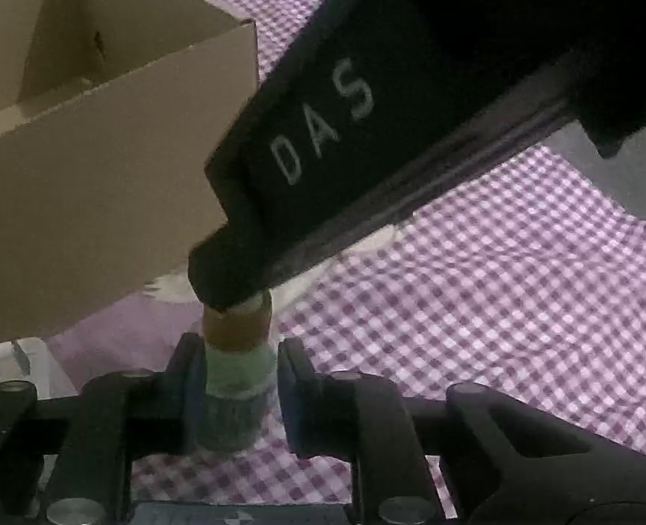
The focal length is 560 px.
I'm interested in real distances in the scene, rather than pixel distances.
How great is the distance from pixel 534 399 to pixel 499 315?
0.046m

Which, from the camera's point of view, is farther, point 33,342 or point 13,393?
point 33,342

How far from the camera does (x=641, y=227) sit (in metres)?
0.299

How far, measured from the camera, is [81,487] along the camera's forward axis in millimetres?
66

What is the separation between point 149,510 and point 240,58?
190mm

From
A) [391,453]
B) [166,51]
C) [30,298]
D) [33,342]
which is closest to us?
[391,453]

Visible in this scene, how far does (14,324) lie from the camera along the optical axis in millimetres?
219

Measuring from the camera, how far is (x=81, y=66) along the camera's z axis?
37.8cm

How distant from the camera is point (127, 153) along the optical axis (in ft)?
0.671

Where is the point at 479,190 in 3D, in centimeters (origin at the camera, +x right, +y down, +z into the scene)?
(9.2, -4.1, 31.6)

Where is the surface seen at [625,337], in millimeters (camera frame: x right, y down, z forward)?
(154, 40, 254)

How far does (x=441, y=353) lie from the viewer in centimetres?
24.8

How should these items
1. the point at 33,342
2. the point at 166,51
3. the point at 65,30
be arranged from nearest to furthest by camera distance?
the point at 33,342
the point at 166,51
the point at 65,30

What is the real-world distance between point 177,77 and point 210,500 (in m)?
0.164

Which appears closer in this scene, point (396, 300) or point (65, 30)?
point (396, 300)

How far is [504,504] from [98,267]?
0.210 metres

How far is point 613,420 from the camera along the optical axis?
0.224m

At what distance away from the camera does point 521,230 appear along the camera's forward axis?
29.7 centimetres

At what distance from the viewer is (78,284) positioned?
23.3 cm

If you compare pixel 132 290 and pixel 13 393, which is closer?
pixel 13 393

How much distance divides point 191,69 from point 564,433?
0.179 m

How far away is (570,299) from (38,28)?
1.255ft

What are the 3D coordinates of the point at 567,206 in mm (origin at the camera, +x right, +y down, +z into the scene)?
(146, -30, 310)
